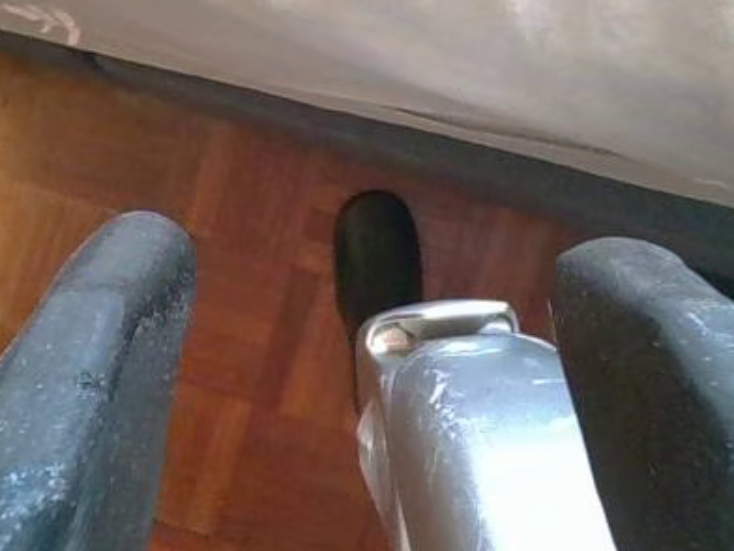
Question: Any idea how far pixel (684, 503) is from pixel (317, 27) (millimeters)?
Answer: about 219 mm

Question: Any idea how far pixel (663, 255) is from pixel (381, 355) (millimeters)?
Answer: about 239 mm

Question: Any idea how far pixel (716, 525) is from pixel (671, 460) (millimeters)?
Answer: about 8 mm

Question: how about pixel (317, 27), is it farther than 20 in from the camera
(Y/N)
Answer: N

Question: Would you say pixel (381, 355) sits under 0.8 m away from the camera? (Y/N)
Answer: Y

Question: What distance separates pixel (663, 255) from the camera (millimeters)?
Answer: about 95 mm

